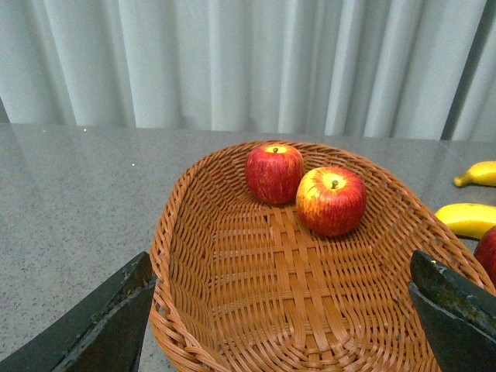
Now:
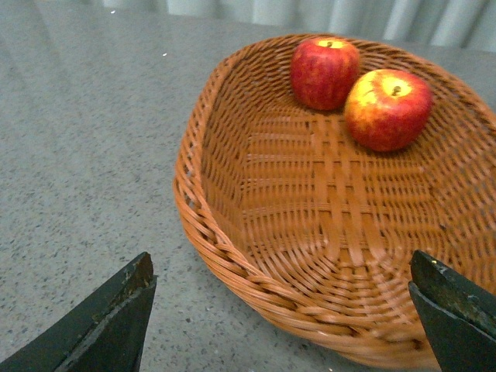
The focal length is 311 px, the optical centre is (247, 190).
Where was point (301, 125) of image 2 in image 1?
[260, 219]
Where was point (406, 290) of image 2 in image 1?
[371, 368]
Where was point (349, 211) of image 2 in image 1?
[311, 296]
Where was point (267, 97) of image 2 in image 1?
[228, 196]
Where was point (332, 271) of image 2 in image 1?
[300, 360]
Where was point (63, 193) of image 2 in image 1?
[29, 312]
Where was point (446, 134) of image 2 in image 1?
[383, 215]
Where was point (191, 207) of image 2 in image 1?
[160, 313]
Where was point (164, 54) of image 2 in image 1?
[133, 164]
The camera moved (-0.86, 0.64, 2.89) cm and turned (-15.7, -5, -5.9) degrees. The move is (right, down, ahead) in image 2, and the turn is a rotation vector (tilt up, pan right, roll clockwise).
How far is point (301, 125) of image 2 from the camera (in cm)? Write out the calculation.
In image 1: (260, 219)
Lens distortion: small
Without the rotation = (260, 219) rotated by (15.7, 5, 5.9) degrees = (289, 136)
Parallax in x = 289 − 301 = -12 px
Pixels from centre = 289 − 247 = 42 px
Depth = (focal length × move right − pixels from centre × move ahead) ÷ parallax = (311 × (-0.86) − 42 × 2.89) ÷ (-12) = (-267.46 − 121.38) ÷ (-12) = -388.84 ÷ (-12) = 32.4 cm
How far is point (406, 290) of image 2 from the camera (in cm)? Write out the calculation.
In image 1: (371, 368)
Lens distortion: small
Without the rotation = (371, 368) rotated by (15.7, 5, 5.9) degrees = (374, 284)
Parallax in x = 374 − 406 = -32 px
Pixels from centre = 374 − 247 = 127 px
Depth = (focal length × move right − pixels from centre × move ahead) ÷ parallax = (311 × (-0.86) − 127 × 2.89) ÷ (-32) = (-267.46 − 367.03) ÷ (-32) = -634.49 ÷ (-32) = 19.8 cm
